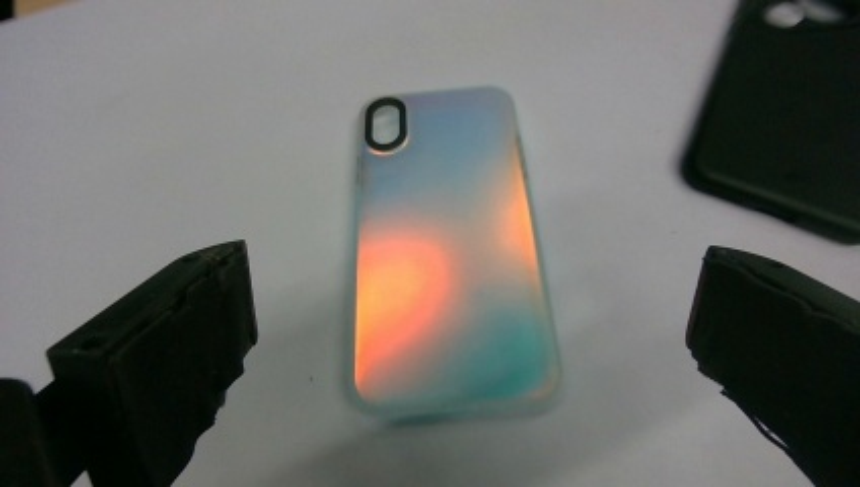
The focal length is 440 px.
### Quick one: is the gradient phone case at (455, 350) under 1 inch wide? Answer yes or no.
no

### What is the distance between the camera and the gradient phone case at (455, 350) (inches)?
6.5

